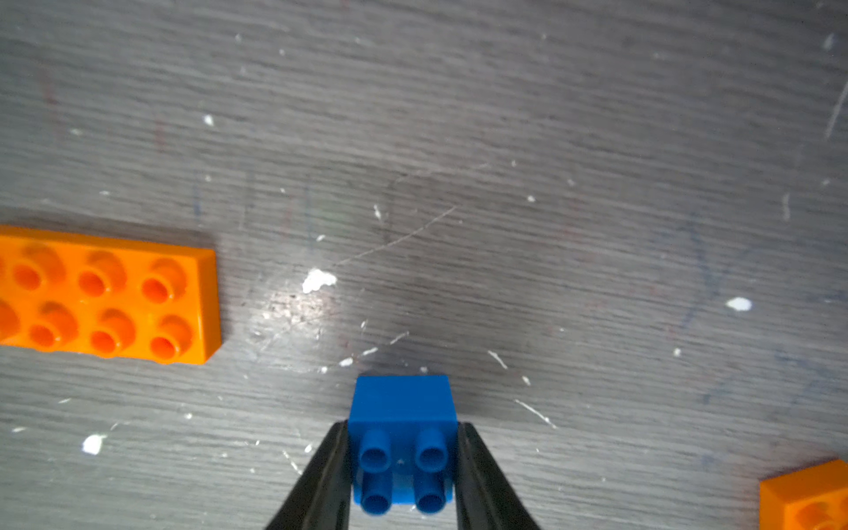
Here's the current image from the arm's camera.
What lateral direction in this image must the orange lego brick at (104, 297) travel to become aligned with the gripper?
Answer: right
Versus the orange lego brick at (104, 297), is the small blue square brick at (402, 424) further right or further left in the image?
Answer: right
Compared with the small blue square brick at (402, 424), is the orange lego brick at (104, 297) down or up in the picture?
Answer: up
